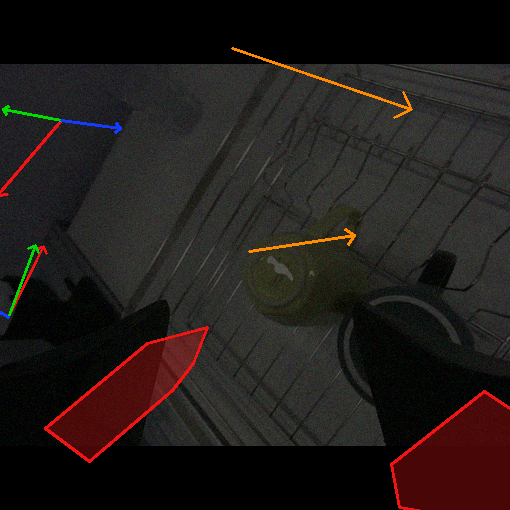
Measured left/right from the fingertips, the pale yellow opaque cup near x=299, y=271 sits 1.1in right.
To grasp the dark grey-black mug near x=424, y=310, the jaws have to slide right.
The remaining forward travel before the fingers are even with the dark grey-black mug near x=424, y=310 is 0.7in.
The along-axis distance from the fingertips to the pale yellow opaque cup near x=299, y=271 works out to 2.0in.
